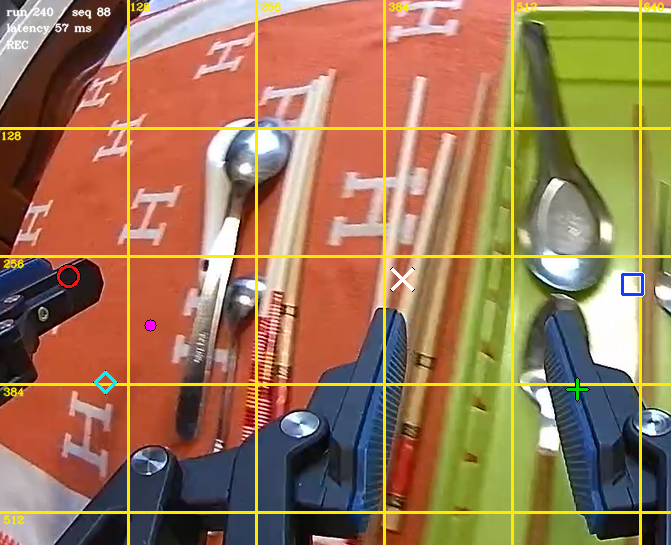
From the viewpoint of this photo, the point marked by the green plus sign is 3.4 inches away.
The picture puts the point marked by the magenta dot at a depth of 11.9 inches.
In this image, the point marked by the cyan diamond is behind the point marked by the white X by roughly 2.3 inches.
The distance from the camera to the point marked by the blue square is 7.5 inches.
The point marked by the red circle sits 7.5 inches from the camera.
